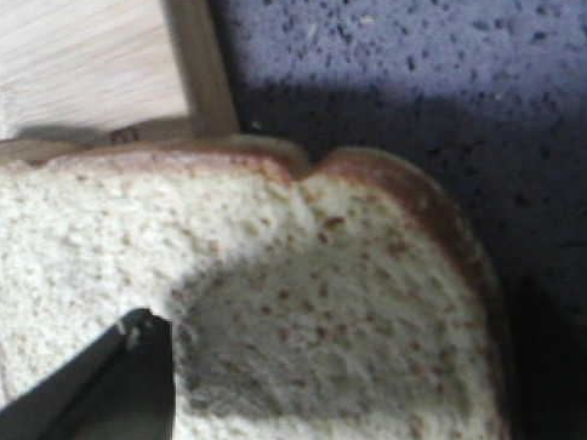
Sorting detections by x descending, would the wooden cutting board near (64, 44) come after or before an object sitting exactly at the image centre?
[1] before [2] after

[2] after

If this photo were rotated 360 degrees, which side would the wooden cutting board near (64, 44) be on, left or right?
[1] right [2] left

[2] left

